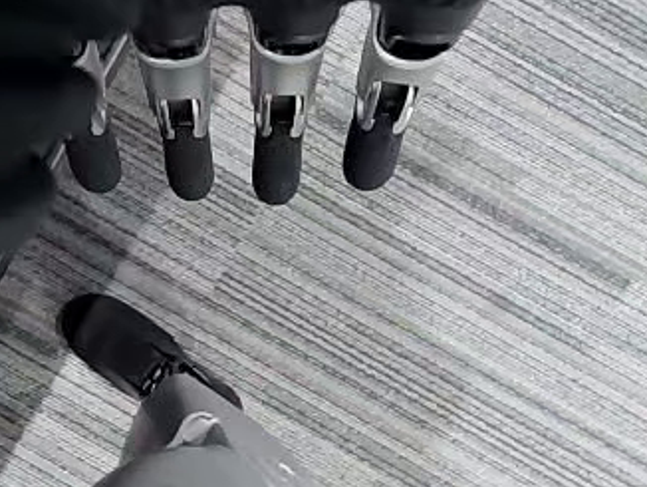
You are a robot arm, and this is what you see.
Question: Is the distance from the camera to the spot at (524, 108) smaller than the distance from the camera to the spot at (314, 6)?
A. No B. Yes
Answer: A. No

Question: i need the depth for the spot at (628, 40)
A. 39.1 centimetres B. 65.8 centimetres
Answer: B. 65.8 centimetres

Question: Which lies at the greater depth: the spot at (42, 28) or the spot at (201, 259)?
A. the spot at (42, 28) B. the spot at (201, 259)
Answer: B. the spot at (201, 259)

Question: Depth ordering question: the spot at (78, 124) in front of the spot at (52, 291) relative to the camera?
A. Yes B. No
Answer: A. Yes

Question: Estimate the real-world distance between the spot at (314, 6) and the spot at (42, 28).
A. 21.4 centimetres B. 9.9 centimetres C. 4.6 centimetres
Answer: C. 4.6 centimetres

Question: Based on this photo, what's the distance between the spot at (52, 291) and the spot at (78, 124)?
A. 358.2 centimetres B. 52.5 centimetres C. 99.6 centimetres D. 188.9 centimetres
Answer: B. 52.5 centimetres

